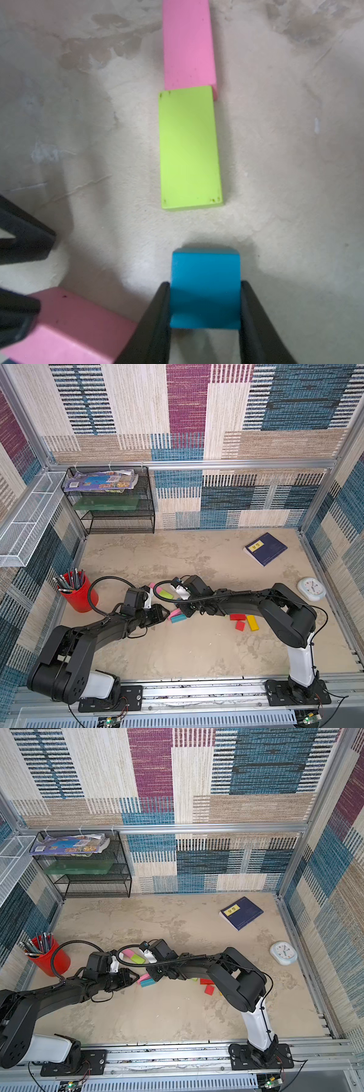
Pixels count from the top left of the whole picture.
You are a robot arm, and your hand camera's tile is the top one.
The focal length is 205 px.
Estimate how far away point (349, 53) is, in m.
0.12
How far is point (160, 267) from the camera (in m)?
0.11
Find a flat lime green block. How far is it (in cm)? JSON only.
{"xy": [190, 146], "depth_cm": 10.4}
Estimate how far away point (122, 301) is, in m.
0.10
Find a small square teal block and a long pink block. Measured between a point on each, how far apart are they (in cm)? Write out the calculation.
Small square teal block: at (205, 267), depth ≈ 8.9 cm
Long pink block: at (188, 44), depth ≈ 11.8 cm
Difference in the image plane ≈ 10.9 cm
Depth difference = 11.8 - 8.9 = 2.9 cm
Straight-line distance = sqrt(difference in the image plane^2 + depth difference^2) = sqrt(10.9^2 + 2.9^2) = 11.3 cm
